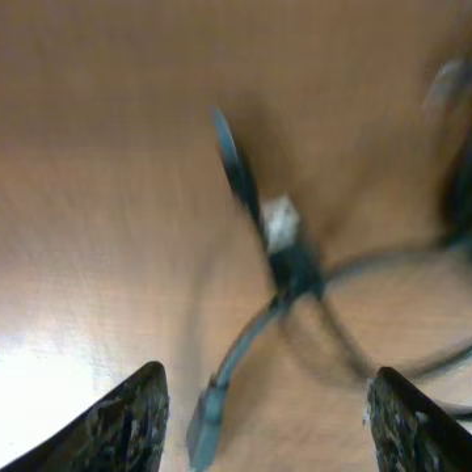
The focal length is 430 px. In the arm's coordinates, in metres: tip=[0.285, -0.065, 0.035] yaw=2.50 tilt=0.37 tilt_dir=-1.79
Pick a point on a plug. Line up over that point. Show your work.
Plug: at (206, 421)
Where the gripper would land: (299, 321)
Error right in the picture: about -0.032 m
Error up in the picture: about -0.039 m
Picture right, in the arm's axes = (cos(yaw), sin(yaw)) = (cos(2.50), sin(2.50)) = (-0.801, 0.598)
Picture up, in the arm's axes = (-sin(yaw), cos(yaw)) = (-0.598, -0.801)
Move = error right * picture right + error up * picture up = -0.032 * (-0.801, 0.598) + (-0.039) * (-0.598, -0.801) = (0.049, 0.012) m
New position = tip + move = (0.285, -0.065) + (0.049, 0.012) = (0.334, -0.053) m
Length of the move = sqrt(0.049^2 + 0.012^2) = 0.050 m
Lined up already (within 0.02 m)? 0.050 >= 0.02, so no
